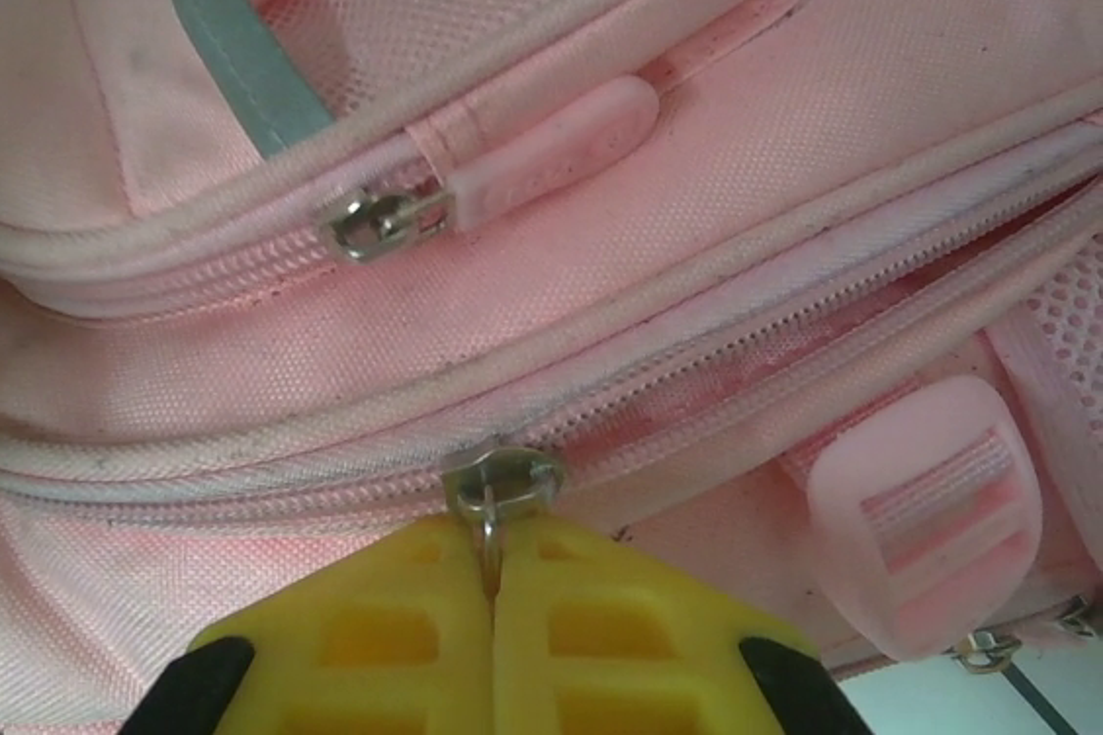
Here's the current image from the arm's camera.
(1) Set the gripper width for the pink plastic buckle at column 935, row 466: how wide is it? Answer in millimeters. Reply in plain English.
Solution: The physical width of the pink plastic buckle at column 935, row 466 comes out to 30mm.
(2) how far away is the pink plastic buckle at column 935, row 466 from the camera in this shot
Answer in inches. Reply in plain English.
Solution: From the viewpoint of this photo, the pink plastic buckle at column 935, row 466 is 3.7in away.
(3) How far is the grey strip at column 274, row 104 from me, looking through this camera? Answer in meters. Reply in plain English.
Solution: The estimated depth of the grey strip at column 274, row 104 from the camera is 0.092m.
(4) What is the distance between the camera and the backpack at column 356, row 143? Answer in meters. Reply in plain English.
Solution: From the lens, the backpack at column 356, row 143 is about 0.087m away.
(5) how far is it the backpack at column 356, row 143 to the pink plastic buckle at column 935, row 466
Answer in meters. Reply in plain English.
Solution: The pink plastic buckle at column 935, row 466 lies at a distance from the backpack at column 356, row 143 of about 0.080m.
